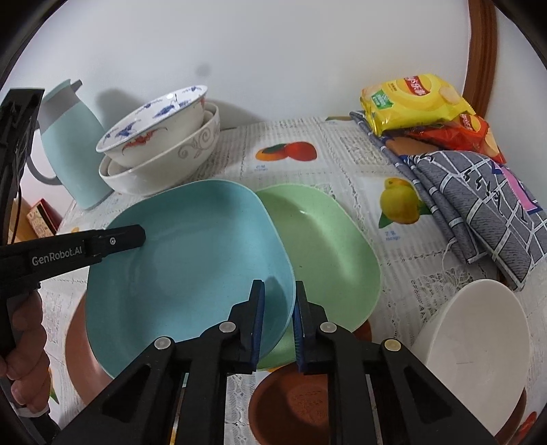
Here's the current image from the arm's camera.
Operator: Could you figure out which of the surface at <273, 113> and the surface at <117, 203> is farther away?
Robot: The surface at <273, 113>.
Operator: From this vantage point, how far off is the surface at <298, 346>? A rough figure will do.
Robot: 7 cm.
Operator: Which one is less deep in the scene, the surface at <331, 255> or the surface at <129, 340>?
Robot: The surface at <129, 340>.
Operator: Do you think the surface at <274, 99> or the surface at <153, 142> is closer to the camera?
Robot: The surface at <153, 142>.
Operator: Measure the straight-line distance from the surface at <129, 340> to the surface at <331, 255>. A rough figure will do.
Robot: 17 cm.
